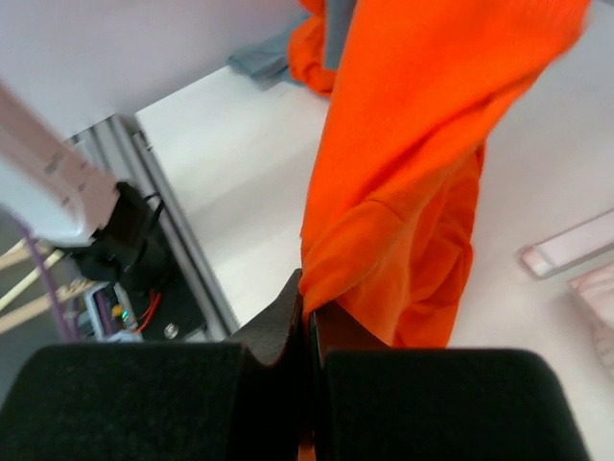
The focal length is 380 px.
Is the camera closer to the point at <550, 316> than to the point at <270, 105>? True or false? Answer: true
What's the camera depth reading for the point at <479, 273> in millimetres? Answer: 392
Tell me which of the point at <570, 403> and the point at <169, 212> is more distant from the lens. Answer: point at <169, 212>
